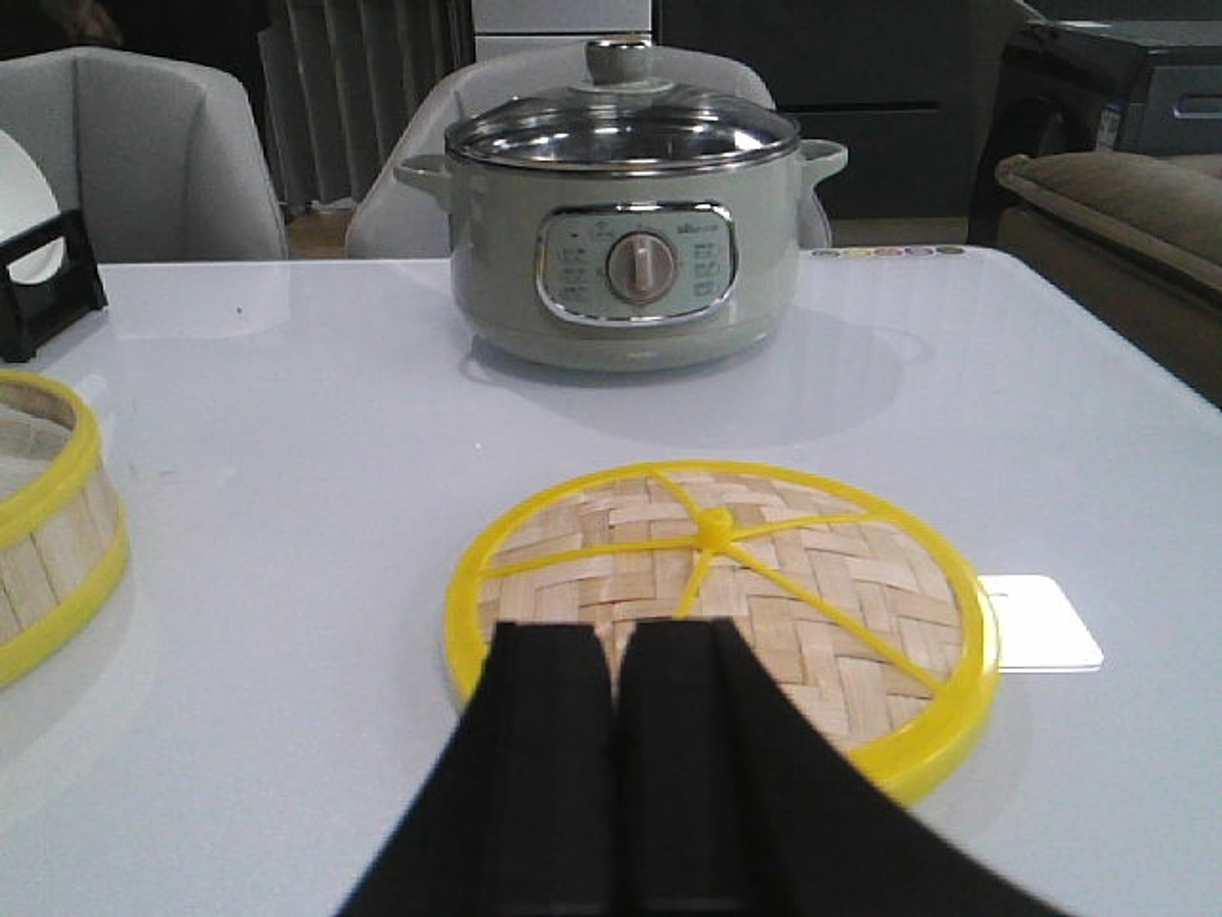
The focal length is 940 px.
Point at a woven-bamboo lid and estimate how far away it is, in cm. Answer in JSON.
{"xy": [854, 602], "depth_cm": 35.7}
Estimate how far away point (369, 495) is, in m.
0.490
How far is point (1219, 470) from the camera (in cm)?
50.2
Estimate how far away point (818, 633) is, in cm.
34.1
